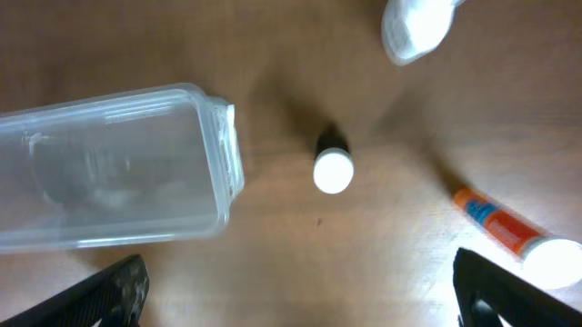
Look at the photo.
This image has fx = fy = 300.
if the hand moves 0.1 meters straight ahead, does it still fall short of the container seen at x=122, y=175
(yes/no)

Yes

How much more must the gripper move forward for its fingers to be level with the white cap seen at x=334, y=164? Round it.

0.13 meters

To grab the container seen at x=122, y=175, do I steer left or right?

Left

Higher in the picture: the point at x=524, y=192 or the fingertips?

The point at x=524, y=192

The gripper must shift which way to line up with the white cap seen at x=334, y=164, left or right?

Right

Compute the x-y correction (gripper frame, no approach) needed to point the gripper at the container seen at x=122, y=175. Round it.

0.22 meters left and 0.10 meters down

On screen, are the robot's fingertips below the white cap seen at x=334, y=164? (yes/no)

Yes

